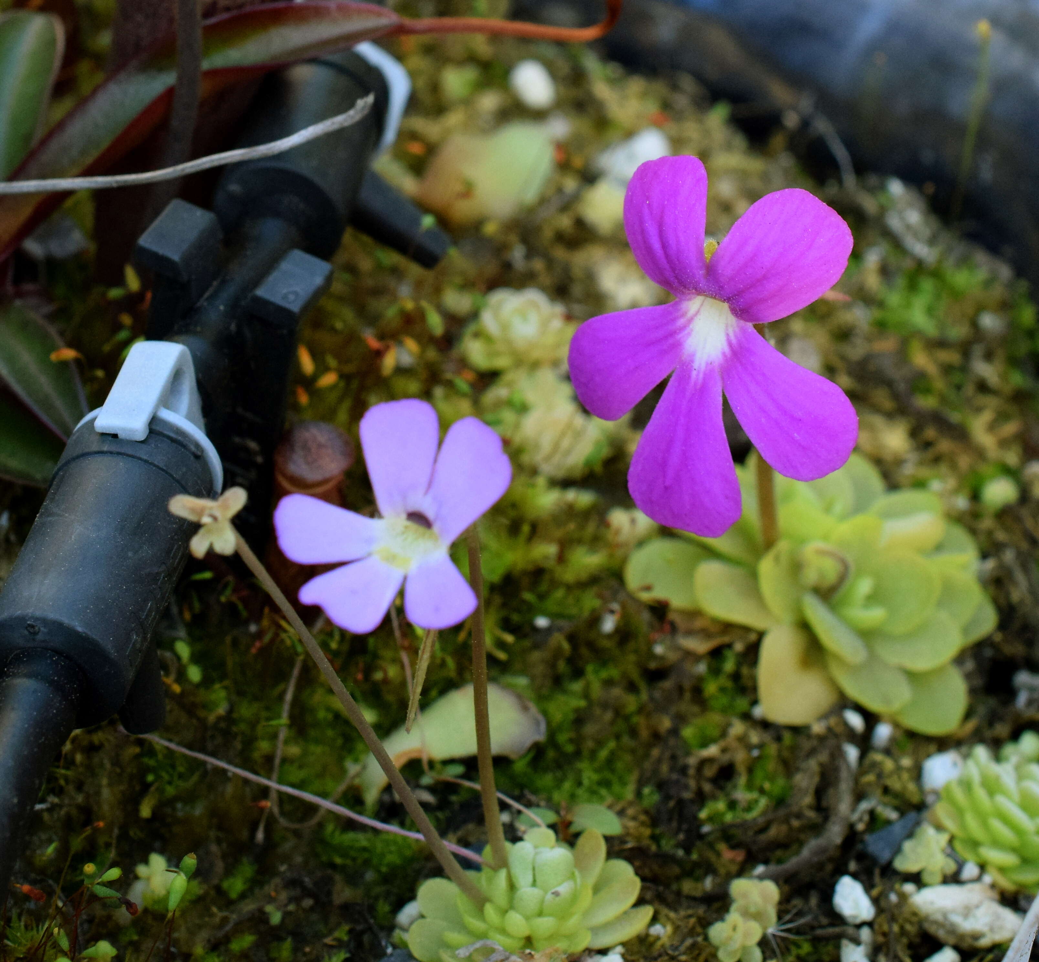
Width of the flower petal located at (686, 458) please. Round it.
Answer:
0.01 m
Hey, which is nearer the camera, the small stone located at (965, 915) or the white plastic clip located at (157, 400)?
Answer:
the white plastic clip
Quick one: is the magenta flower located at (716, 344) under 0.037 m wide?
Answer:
yes
